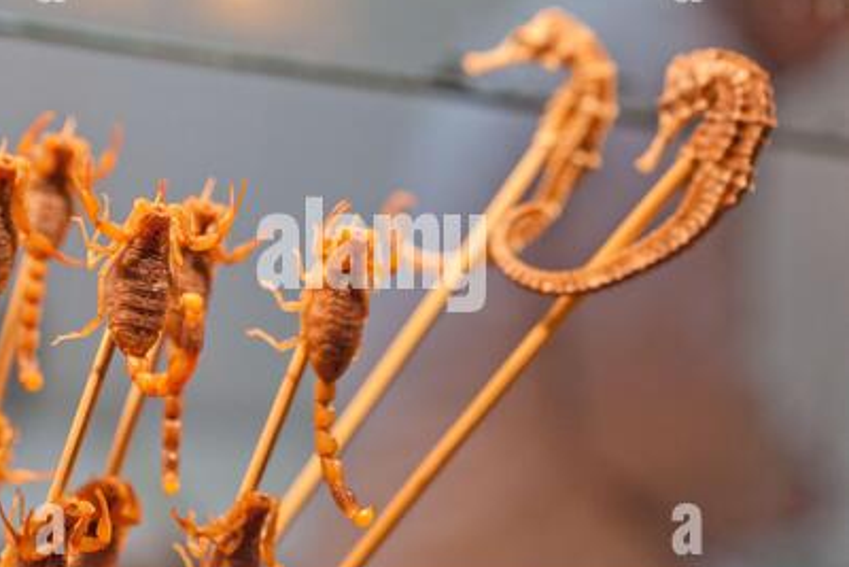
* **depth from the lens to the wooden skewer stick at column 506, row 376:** 33.0 cm.
